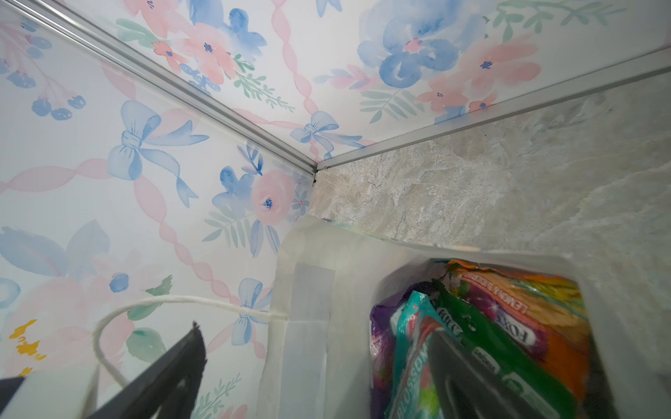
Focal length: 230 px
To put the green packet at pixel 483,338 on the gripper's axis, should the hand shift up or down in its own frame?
Shift down.

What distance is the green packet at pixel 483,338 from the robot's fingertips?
I estimate 5.4 in.

